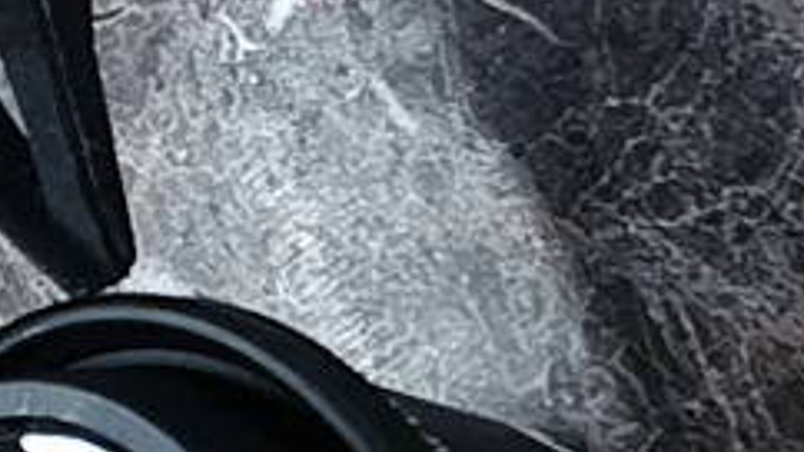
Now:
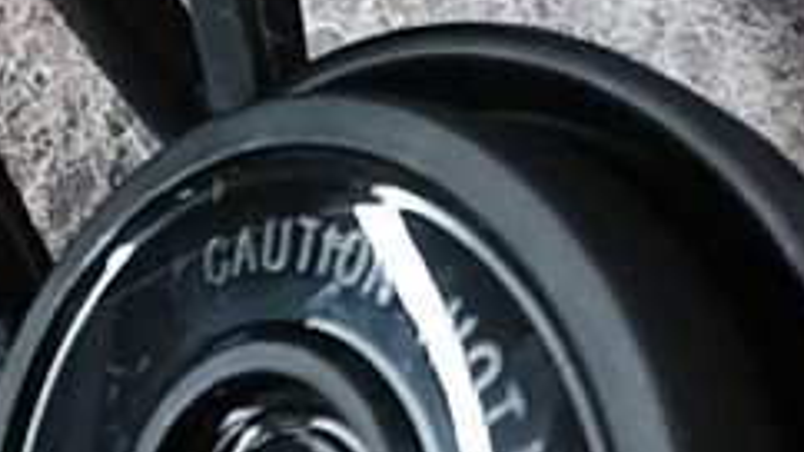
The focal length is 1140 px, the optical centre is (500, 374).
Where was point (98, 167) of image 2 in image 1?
out of view
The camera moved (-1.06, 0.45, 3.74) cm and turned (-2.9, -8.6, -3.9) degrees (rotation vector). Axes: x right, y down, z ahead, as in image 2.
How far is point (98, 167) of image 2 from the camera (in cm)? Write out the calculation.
Same point in image 1: out of view, so can't triangulate
Estimated depth ≈ 28.1 cm
